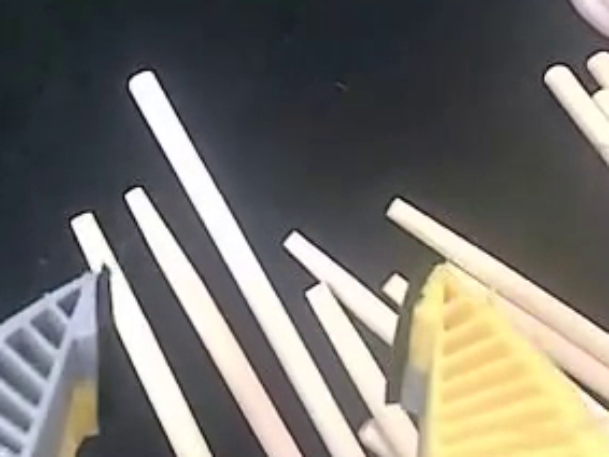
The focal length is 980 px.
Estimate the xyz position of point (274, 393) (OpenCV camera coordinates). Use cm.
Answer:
(-0.6, 3.1, 18.5)

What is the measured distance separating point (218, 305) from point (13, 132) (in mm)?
51

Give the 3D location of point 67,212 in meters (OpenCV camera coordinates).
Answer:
(-0.045, -0.003, 0.182)

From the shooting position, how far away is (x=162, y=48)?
195 mm

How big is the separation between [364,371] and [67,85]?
0.262ft

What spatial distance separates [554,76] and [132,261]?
10.0 centimetres

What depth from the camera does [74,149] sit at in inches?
7.28

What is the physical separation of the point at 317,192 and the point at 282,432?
47 millimetres

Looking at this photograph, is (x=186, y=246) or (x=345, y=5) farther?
(x=345, y=5)

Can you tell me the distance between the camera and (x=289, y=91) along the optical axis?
0.657 feet

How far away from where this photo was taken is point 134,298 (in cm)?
18.1

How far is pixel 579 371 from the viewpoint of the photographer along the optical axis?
0.198m

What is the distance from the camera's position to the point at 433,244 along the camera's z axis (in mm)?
200

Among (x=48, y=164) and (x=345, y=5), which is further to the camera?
(x=345, y=5)

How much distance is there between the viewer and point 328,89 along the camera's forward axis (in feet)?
0.665

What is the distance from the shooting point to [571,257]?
0.208m

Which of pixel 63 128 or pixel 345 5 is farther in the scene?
pixel 345 5

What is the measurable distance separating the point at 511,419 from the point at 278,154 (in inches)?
3.90

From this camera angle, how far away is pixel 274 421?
18.2 cm

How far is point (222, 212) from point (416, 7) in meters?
0.065

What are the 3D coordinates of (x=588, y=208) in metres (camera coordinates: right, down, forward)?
(0.059, -0.005, 0.212)
